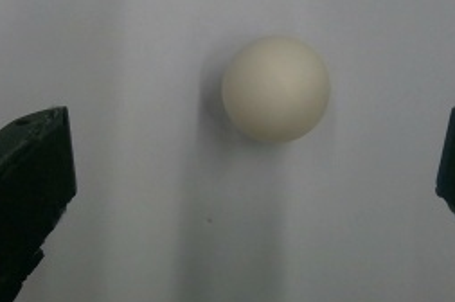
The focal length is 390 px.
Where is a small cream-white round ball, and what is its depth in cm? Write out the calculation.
Pixel: (276, 90)
Edge pixels: (220, 89), (330, 89)
Size in the image = 330 - 220 = 110 px
Physical size ≈ 3.9 cm
Distance from the camera = focal length * physical size / size in the image = 390 * 3.9 / 110 = 13.8 cm
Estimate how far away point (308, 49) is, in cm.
13.6
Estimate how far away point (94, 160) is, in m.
0.16
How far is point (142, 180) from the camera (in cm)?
16.4
